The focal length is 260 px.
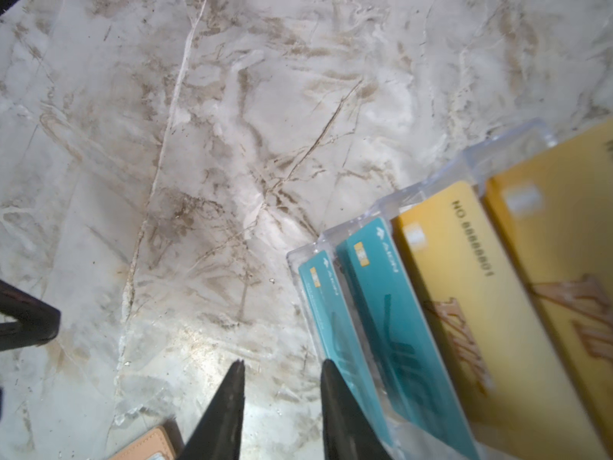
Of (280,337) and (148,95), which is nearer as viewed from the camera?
(280,337)

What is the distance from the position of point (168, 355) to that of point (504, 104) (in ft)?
0.939

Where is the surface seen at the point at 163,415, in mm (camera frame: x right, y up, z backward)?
(-102, -123, -175)

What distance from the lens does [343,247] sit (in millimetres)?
143

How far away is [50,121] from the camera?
0.232m

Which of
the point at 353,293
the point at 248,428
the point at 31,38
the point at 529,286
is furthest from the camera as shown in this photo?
the point at 31,38

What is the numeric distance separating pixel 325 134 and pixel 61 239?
0.241 meters

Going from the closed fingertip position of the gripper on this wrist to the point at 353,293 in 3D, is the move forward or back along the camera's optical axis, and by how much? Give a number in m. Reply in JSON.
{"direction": "forward", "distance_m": 0.050}

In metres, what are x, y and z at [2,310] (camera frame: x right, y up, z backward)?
(-0.134, -0.033, -0.102)

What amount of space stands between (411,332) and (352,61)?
0.187 m

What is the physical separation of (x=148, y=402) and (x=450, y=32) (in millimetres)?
335

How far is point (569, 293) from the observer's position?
82 millimetres

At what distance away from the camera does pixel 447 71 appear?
0.635ft

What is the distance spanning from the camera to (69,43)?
0.245 meters

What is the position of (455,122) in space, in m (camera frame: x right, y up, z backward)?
(0.101, 0.069, -0.187)

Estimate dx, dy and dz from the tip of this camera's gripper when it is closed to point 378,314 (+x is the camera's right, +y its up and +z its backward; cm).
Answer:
(4.3, 1.3, -3.1)

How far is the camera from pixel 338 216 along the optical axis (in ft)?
0.605

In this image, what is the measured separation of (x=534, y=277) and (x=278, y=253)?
13.4 cm

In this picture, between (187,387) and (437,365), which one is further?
(187,387)

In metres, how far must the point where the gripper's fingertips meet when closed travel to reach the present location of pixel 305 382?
0.087

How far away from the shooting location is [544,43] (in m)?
0.189

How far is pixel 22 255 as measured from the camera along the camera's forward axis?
21.1 cm

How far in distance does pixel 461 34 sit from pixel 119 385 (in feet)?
1.147

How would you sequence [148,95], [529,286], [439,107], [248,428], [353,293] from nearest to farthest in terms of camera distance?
[529,286], [353,293], [248,428], [439,107], [148,95]

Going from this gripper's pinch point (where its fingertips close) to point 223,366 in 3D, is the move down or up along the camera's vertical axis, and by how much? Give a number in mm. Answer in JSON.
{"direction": "down", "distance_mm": 40}

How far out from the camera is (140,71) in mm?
227

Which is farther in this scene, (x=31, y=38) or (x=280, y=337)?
(x=31, y=38)
